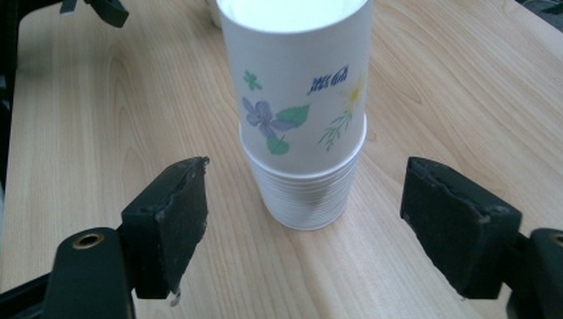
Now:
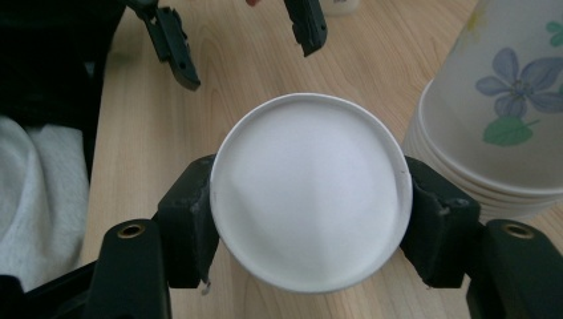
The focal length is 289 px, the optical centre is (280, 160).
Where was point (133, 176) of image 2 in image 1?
[45, 196]
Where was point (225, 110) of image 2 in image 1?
[132, 127]
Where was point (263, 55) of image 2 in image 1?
[167, 71]
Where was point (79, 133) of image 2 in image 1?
out of view
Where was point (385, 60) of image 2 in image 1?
hidden
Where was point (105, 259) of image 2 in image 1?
on the gripper
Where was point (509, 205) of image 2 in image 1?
[315, 193]
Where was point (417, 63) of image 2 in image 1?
hidden
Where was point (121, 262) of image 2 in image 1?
on the gripper
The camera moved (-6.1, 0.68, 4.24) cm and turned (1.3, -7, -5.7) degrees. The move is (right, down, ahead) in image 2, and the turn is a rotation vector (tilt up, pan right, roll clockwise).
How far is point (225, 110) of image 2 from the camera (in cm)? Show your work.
In image 1: (132, 127)
Lens distortion: small
With the camera's turn undone = (132, 127) rotated by (-1.3, 7, 5.7) degrees = (178, 123)
Parallax in x = 178 - 225 = -47 px
Pixels from centre = 178 - 280 = -102 px
Depth = (focal length · move right - pixels from centre · move ahead) / parallax = (289 · (-6.1) - (-102) · 4.24) / (-47) = (-1762.9 - (-432.48)) / (-47) = -1330.42 / (-47) = 28.3 cm
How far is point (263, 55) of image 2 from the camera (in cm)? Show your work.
In image 1: (167, 71)
Lens distortion: small
With the camera's turn undone = (167, 71) rotated by (-1.3, 7, 5.7) degrees = (215, 73)
Parallax in x = 215 - 263 = -48 px
Pixels from centre = 215 - 280 = -65 px
Depth = (focal length · move right - pixels from centre · move ahead) / parallax = (289 · (-6.1) - (-65) · 4.24) / (-48) = (-1762.9 - (-275.6)) / (-48) = -1487.3 / (-48) = 31.0 cm
